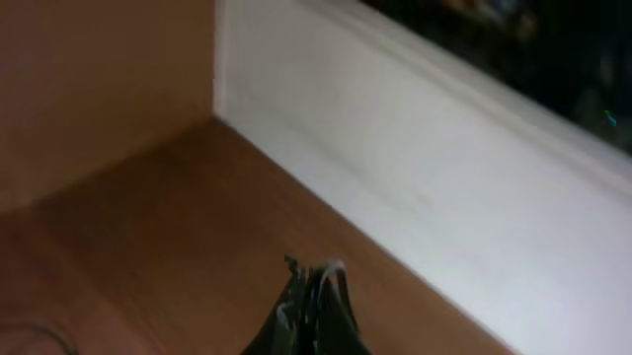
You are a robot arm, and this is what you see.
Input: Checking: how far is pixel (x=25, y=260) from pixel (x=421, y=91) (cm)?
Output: 66.3 centimetres
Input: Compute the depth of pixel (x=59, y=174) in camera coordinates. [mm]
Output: 573 millimetres
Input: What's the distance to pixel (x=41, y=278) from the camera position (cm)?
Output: 47.9 centimetres
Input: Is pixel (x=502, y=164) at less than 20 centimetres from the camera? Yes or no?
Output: No
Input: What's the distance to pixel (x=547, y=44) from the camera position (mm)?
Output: 460 millimetres
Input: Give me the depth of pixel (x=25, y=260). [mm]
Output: 487 millimetres
